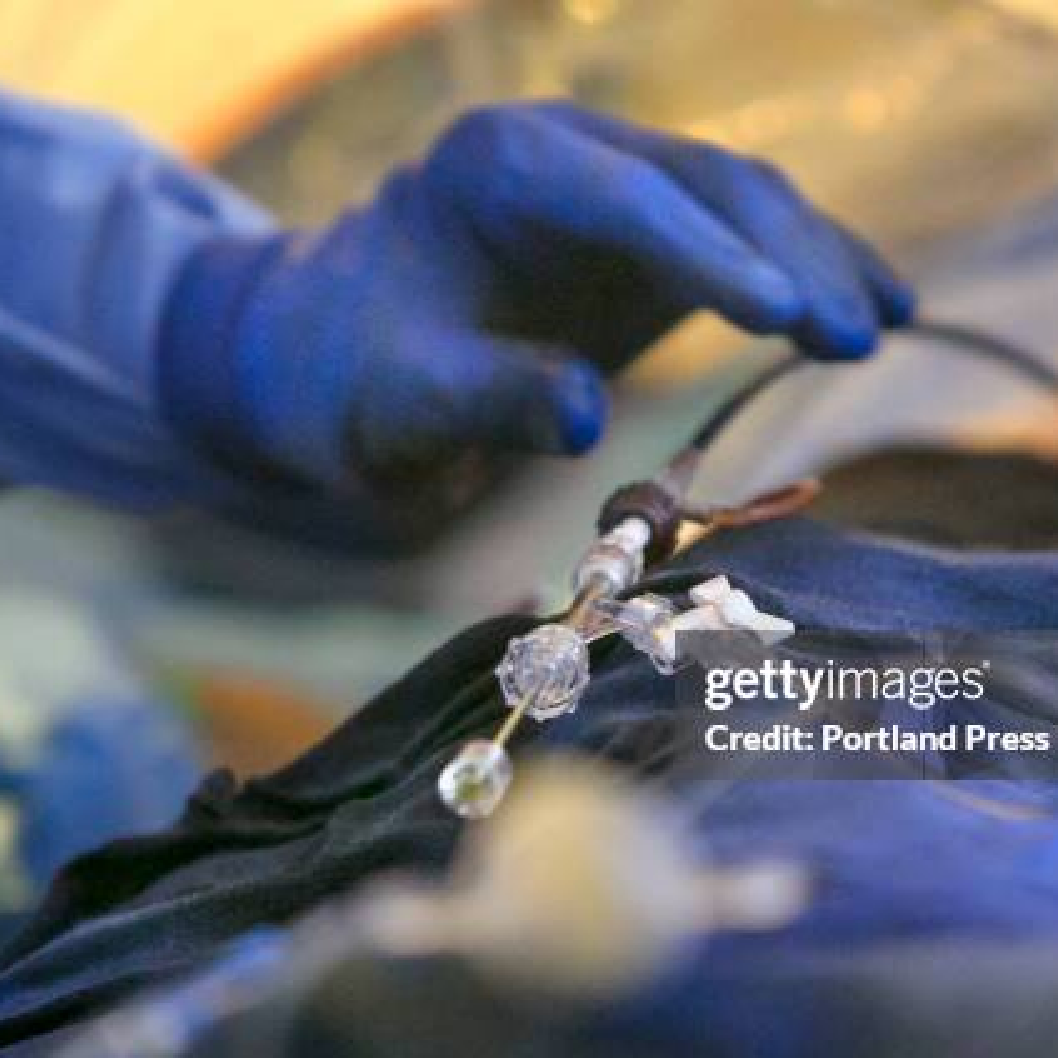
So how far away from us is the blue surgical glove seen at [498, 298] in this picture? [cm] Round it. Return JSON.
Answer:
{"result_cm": 60}
